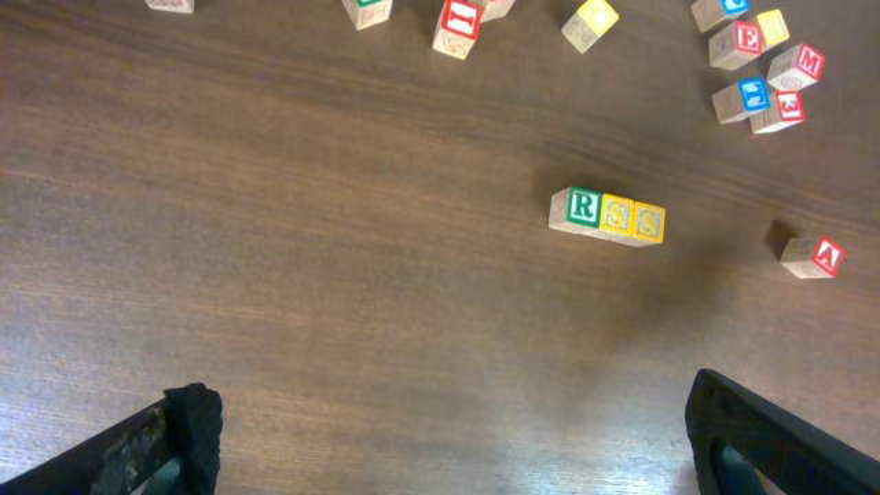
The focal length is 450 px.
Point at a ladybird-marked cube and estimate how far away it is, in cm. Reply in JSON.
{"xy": [811, 260], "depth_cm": 41.4}
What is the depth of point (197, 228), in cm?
31.9
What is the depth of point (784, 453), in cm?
6.8
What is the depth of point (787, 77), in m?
0.447
